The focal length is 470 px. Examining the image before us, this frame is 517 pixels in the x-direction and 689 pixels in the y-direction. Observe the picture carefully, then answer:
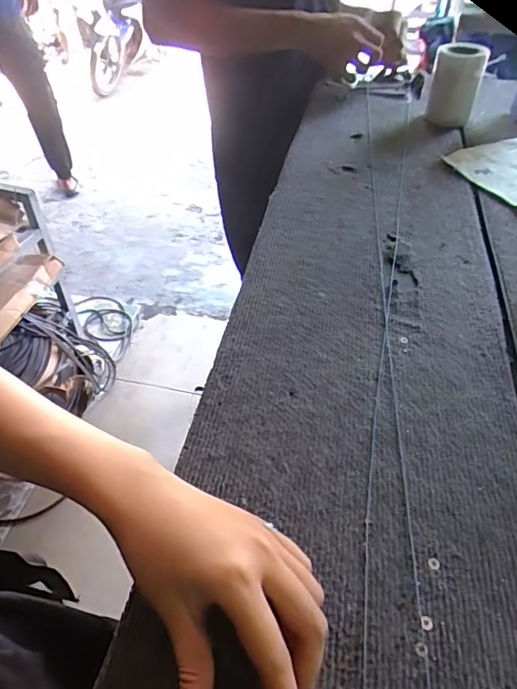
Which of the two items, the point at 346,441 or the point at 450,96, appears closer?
the point at 346,441

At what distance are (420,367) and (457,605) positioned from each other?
7.23 inches

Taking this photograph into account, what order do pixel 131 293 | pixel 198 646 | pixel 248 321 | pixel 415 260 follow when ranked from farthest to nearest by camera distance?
pixel 131 293 > pixel 415 260 > pixel 248 321 > pixel 198 646

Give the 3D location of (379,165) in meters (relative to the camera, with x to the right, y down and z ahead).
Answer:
(0.172, -0.254, 0.667)

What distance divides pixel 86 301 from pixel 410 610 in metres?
1.937

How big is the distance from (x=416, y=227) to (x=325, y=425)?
30.1 cm

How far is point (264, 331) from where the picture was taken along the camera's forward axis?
43.5 centimetres

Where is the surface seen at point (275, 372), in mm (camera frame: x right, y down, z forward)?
(14, 24, 399)

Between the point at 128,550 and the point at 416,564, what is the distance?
0.173m

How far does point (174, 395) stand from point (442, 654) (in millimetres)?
1473

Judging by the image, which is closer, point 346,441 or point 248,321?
point 346,441

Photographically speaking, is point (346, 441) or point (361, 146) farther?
point (361, 146)

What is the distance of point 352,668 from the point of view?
0.253 m

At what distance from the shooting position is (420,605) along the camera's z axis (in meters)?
0.272

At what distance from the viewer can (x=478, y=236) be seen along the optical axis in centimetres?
53.3

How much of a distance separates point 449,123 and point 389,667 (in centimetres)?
74.1

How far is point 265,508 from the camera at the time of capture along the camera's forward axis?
31.6 cm

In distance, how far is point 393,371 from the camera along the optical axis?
15.56 inches

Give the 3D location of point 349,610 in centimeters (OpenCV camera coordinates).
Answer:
(5.3, 15.5, 27.2)

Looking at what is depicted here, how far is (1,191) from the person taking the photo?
46.55 inches

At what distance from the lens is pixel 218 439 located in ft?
1.162

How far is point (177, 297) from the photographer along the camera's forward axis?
2.060 meters

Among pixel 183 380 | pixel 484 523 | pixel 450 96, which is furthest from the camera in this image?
pixel 183 380
